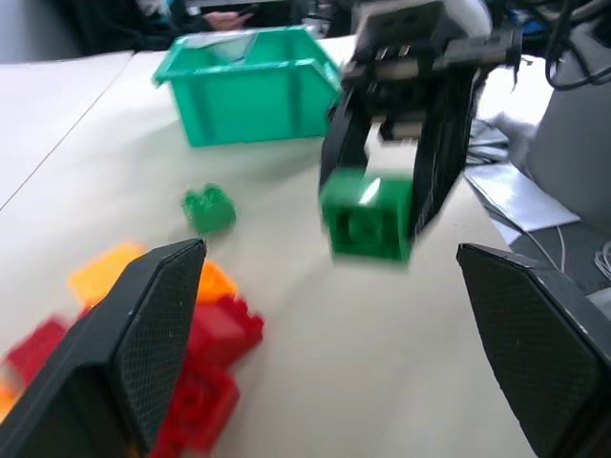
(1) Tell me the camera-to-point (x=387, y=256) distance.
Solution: I'd say 13.7 centimetres.
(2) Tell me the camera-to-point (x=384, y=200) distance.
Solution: I'd say 12.8 centimetres.
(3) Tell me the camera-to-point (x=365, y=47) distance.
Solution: I'd say 16.6 centimetres.
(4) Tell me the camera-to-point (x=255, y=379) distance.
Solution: I'd say 18.7 centimetres.
